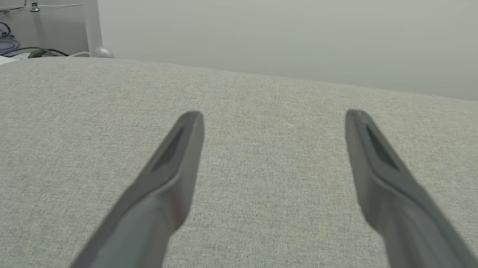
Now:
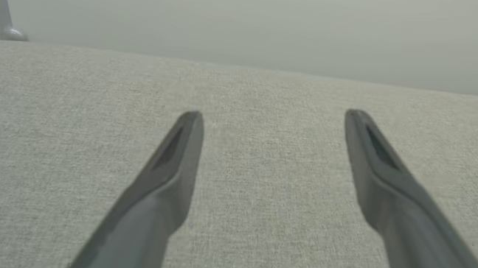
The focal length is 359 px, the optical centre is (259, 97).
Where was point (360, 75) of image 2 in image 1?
[408, 88]
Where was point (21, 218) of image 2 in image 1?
hidden
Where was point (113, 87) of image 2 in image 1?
[207, 95]
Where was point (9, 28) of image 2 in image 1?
[99, 47]
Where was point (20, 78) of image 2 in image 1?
[135, 87]
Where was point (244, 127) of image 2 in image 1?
[315, 128]
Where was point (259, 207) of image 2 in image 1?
[333, 187]
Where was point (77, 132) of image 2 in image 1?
hidden
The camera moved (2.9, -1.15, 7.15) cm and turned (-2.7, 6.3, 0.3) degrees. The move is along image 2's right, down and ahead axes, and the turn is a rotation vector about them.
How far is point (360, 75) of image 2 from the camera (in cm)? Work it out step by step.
Same point in image 1: (408, 88)
Lens distortion: small
With the camera's turn undone = (408, 88) rotated by (2.7, -6.3, -0.3) degrees = (364, 71)
Parallax in x = 364 − 360 = 4 px, too small to triangulate
Depth by eye ≈ 68.2 cm
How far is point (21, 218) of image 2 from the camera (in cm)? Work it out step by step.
Same point in image 1: hidden, so can't triangulate
Depth by eye ≈ 20.0 cm
